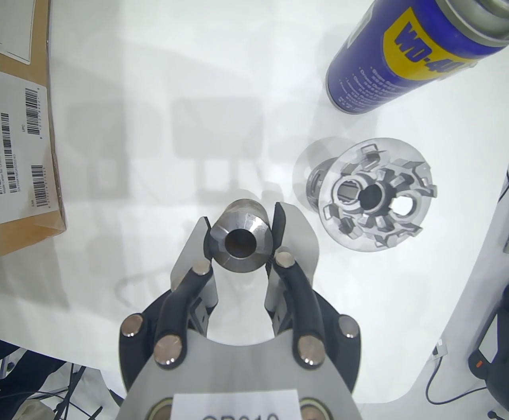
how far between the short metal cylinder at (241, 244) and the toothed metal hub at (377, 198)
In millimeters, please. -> 78 mm
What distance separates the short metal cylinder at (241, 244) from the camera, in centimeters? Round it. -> 10 cm
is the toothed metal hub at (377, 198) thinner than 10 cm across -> Yes
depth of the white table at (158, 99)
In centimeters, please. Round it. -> 14 cm
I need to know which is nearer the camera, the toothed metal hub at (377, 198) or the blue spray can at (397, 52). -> The blue spray can
